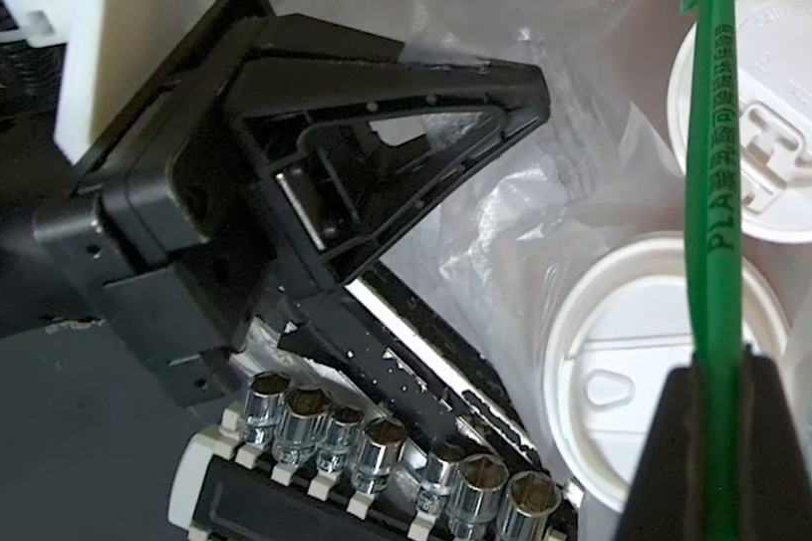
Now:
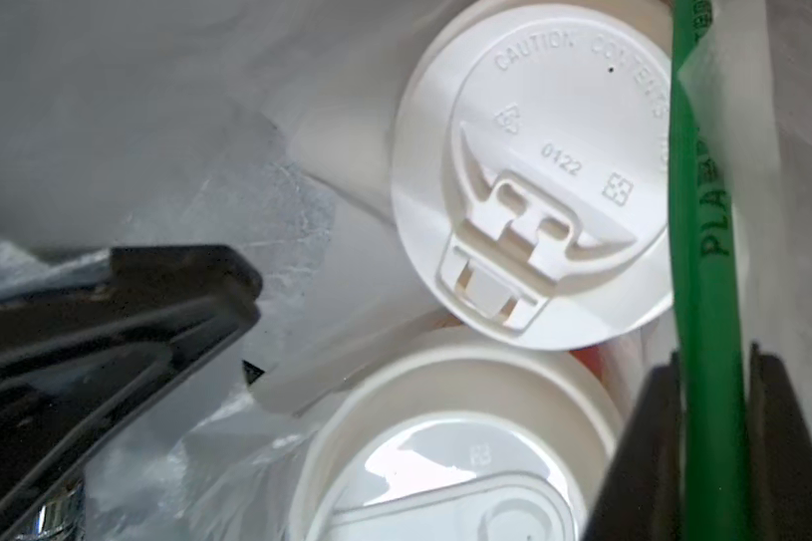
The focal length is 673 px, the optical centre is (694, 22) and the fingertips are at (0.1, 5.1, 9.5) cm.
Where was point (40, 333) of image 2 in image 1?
[454, 83]
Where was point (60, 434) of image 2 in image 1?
[435, 173]
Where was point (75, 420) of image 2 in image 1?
[445, 164]
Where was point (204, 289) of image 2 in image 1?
[527, 80]
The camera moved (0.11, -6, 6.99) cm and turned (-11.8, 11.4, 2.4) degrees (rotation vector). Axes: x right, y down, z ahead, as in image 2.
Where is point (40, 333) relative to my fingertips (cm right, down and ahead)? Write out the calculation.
Same point in image 1: (454, 83)
Lens distortion: small
Without the rotation = (454, 83) rotated by (11.8, -11.4, -2.4) degrees = (289, -43)
Parallax in y = -43 - 333 = -376 px
Pixels from centre = -43 - 22 = -65 px
Depth = (focal length * move down - pixels from centre * move ahead) / parallax = (673 * (-6) - (-65) * 6.99) / (-376) = (-4038 - (-454.35)) / (-376) = -3583.65 / (-376) = 9.5 cm
Right of the camera: about -9.3 cm
Down from the camera: about 4.1 cm
From the fingertips = (right, down, depth) - fingertips = (-9.3, 4.1, 9.5) - (0.1, 5.1, 9.5) = (-9.4, -1.0, 0.0) cm
Between the fingers? no
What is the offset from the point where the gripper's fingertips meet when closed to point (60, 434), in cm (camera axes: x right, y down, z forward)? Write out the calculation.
Same point in image 1: (435, 173)
Lens distortion: small
Without the rotation = (435, 173) rotated by (11.8, -11.4, -2.4) degrees = (280, 54)
Parallax in y = 54 - 434 = -380 px
Pixels from centre = 54 - 22 = 32 px
Depth = (focal length * move down - pixels from centre * move ahead) / parallax = (673 * (-6) - 32 * 6.99) / (-380) = (-4038 - 223.68) / (-380) = -4261.68 / (-380) = 11.2 cm
Right of the camera: about -10.6 cm
Down from the camera: about 6.4 cm
From the fingertips = (right, down, depth) - fingertips = (-10.6, 6.4, 11.2) - (0.1, 5.1, 9.5) = (-10.7, 1.3, 1.7) cm
Between the fingers? no
